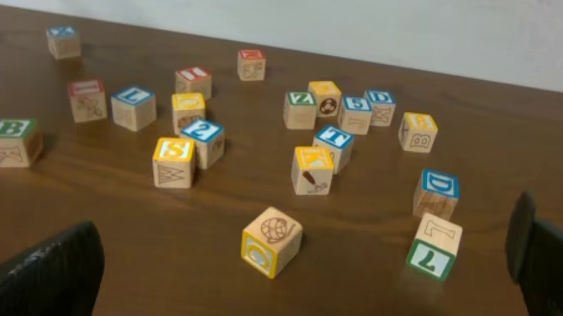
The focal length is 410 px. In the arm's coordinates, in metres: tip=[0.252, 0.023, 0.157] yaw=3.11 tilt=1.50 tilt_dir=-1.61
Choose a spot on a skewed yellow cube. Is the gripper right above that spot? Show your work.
Skewed yellow cube: at (186, 101)
Where the gripper would land: below the image
Error right in the image ≈ -0.103 m
Error up in the image ≈ 0.283 m
Image right, in the arm's axes = (cos(yaw), sin(yaw)) = (cos(3.11), sin(3.11)) = (-1.000, 0.032)
Image up, in the arm's axes = (-sin(yaw), cos(yaw)) = (-0.032, -1.000)
Move = error right * image right + error up * image up = -0.103 * (-1.000, 0.032) + 0.283 * (-0.032, -1.000) = (0.094, -0.286) m
Goal = tip + move = (0.252, 0.023) + (0.094, -0.286) = (0.346, -0.263) m
Distance to move = sqrt(0.094^2 + (-0.286)^2) = 0.301 m
Lined up (within 0.02 m)? 0.301 >= 0.02, so no
